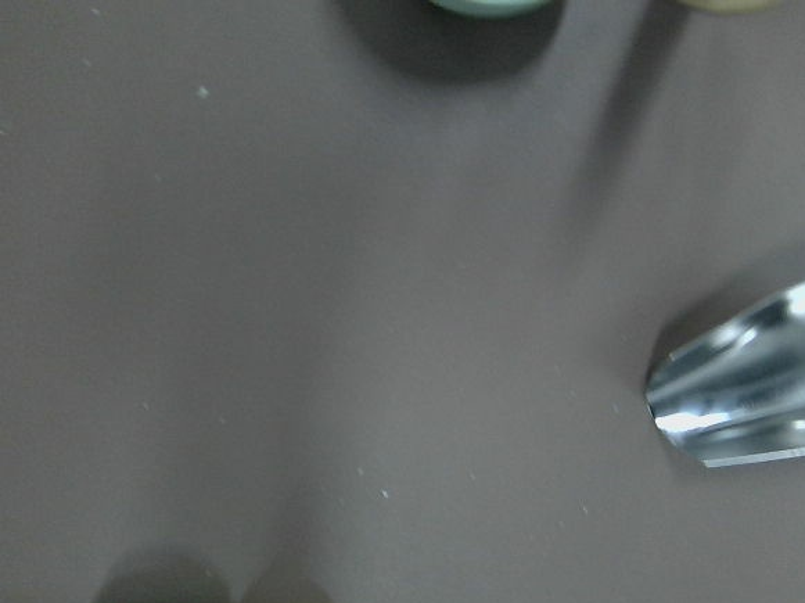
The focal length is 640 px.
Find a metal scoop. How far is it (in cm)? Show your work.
Pixel: (783, 381)
Opposite edges: (761, 302), (783, 457)
Apparent span = sqrt((783 - 761)**2 + (457 - 302)**2) = 157 px
Physical span ~ 8.8 cm
Distance from the camera = focal length * physical span / apparent span = 640 * 8.8 / 157 = 35.9 cm
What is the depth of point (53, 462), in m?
0.34
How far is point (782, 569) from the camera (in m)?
0.39
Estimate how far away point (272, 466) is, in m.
0.36
